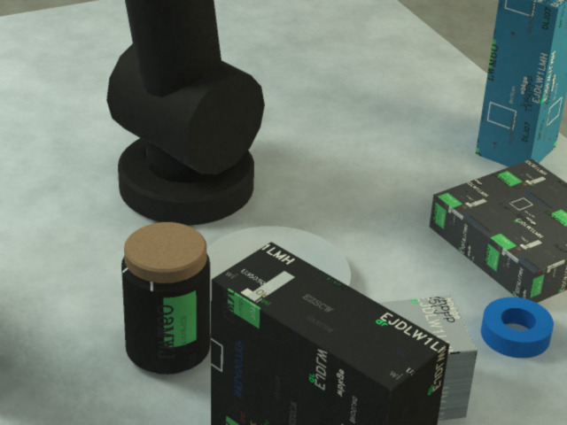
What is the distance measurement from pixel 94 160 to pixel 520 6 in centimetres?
48.5

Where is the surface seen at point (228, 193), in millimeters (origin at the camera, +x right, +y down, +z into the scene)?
(-56, -19, 1229)

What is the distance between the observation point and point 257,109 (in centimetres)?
122.4

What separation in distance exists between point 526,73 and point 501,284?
245 millimetres

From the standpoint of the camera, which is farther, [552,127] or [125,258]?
[552,127]

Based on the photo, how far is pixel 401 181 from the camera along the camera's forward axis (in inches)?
51.85

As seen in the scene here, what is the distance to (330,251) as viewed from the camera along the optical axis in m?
1.181

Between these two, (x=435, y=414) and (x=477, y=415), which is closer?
(x=435, y=414)

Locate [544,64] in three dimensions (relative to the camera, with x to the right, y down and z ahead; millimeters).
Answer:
(272, -155, 1259)

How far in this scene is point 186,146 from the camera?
1.166 meters

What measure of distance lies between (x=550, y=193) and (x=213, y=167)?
0.344 meters

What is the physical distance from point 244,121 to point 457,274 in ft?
0.856

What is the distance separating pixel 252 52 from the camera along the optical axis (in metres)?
1.547

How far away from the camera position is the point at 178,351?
1.034 meters

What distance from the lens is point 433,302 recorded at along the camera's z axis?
1028mm

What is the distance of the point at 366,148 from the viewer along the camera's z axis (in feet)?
4.492
